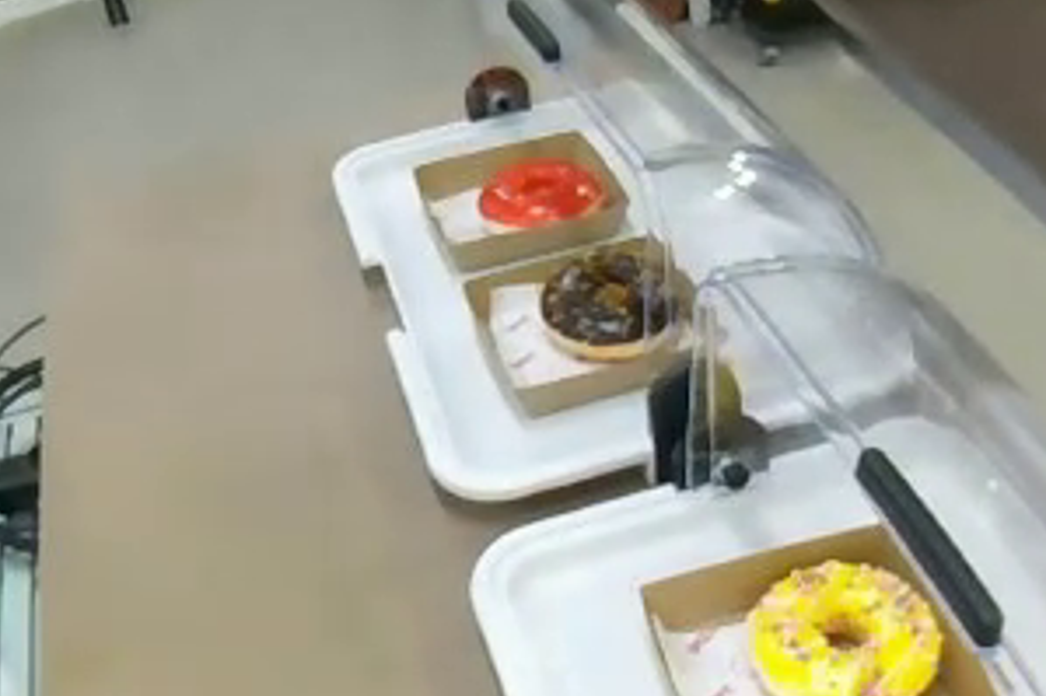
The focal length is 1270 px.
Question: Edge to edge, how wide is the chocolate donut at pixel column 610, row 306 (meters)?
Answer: 0.089m or so.

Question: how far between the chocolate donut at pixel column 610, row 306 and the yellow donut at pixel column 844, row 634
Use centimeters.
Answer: Around 30.4cm, point to point.

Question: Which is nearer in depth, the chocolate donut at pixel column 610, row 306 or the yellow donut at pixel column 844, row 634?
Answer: It looks like the yellow donut is nearer.

